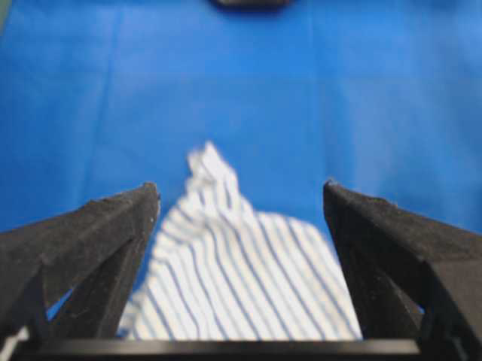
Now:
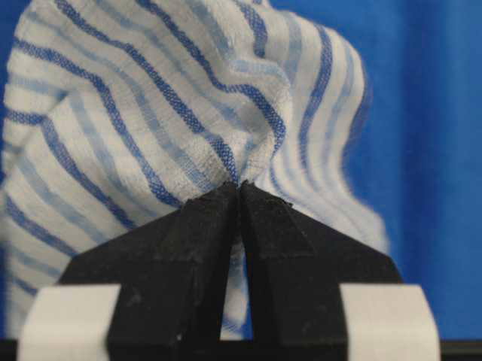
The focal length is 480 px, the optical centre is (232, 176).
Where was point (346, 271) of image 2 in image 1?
on the gripper
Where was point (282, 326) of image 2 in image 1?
on the gripper
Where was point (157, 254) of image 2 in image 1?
on the gripper
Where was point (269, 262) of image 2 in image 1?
on the gripper
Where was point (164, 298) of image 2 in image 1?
on the gripper
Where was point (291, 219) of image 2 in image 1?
on the gripper
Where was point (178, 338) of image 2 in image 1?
on the gripper
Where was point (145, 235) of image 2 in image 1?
on the gripper
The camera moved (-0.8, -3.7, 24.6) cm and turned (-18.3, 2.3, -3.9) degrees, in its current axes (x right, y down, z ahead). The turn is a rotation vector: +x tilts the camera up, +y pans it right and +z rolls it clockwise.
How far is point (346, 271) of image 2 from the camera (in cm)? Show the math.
Same point in image 1: it moves with the camera, so can't triangulate
Estimated depth ~ 8.9 cm
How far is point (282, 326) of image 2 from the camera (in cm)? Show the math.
Same point in image 1: it moves with the camera, so can't triangulate
Estimated depth ~ 8.6 cm
